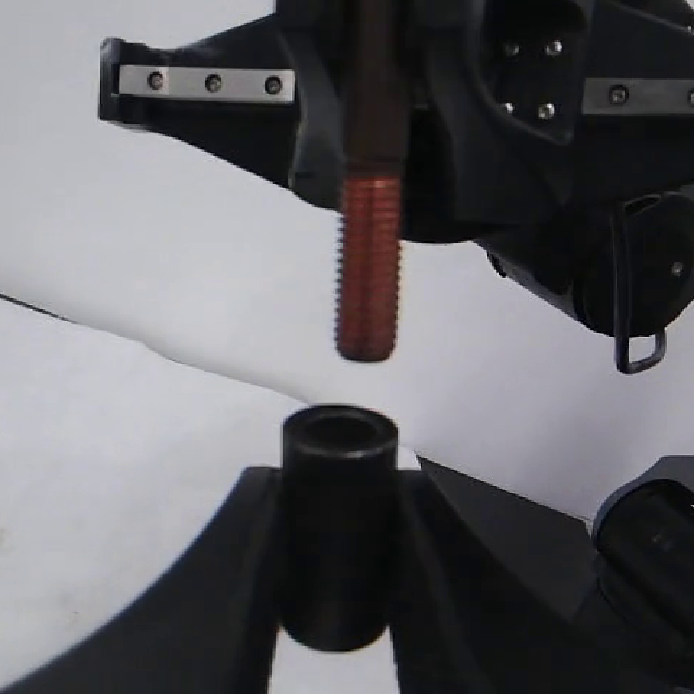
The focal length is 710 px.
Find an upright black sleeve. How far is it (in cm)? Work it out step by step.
Pixel: (337, 542)
Opposite edges: (339, 405), (339, 651)
Apparent size = 651 - 405 = 246 px
Real size: about 3.5 cm
Depth = focal length * real size / apparent size = 710 * 3.5 / 246 = 10.1 cm
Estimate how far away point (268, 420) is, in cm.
69.7
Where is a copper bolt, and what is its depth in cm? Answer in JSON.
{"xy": [366, 276], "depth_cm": 10.2}
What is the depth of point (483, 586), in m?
0.08
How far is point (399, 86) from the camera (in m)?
0.10
